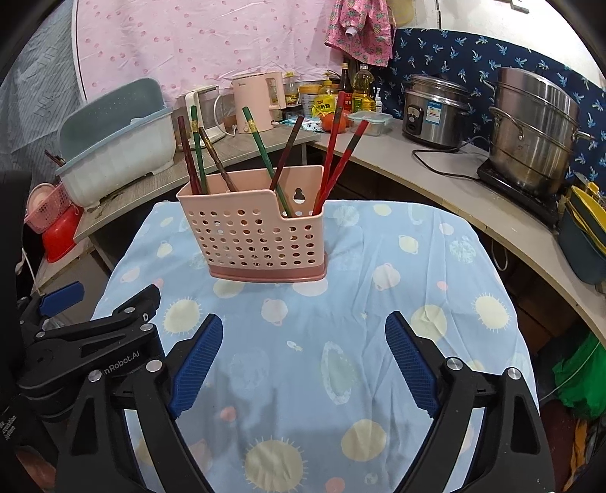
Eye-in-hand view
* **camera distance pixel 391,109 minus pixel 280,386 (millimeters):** 814
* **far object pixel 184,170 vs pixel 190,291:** pixel 184,170
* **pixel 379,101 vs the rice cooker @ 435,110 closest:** rice cooker @ 435,110
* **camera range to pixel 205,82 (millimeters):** 670
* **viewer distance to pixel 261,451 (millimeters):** 176
